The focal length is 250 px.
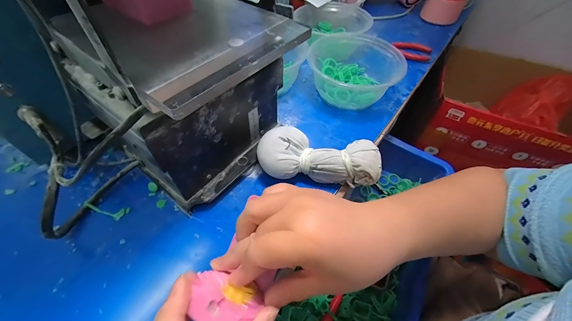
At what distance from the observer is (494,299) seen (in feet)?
1.105

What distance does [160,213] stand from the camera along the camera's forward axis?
0.857 ft

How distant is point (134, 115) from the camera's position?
157mm

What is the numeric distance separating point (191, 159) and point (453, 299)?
383 millimetres

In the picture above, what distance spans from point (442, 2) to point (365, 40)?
30.3cm

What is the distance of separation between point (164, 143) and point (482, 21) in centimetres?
93.2

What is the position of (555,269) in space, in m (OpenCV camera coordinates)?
(0.228, 0.092, 0.207)

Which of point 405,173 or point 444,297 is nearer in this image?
point 444,297

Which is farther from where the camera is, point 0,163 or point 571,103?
point 571,103

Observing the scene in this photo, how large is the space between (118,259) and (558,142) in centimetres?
73.6

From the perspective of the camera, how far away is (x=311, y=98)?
383 millimetres

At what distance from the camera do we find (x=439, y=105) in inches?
21.42

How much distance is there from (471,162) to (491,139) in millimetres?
94

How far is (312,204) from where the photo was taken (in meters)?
0.175

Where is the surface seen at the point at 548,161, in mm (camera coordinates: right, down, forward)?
(543, 3, 510)

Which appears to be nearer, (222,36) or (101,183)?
(222,36)

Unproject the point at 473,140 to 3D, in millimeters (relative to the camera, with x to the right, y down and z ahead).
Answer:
(417, -45, 547)

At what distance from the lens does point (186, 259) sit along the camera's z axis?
0.236 meters

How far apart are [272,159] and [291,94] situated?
173 millimetres

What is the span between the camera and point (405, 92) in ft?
1.296

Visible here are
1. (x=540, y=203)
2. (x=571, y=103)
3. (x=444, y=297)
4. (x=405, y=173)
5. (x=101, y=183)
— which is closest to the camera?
(x=540, y=203)

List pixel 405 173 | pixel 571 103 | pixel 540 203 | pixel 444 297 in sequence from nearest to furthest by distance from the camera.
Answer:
pixel 540 203, pixel 444 297, pixel 405 173, pixel 571 103

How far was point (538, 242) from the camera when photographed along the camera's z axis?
21.2 cm
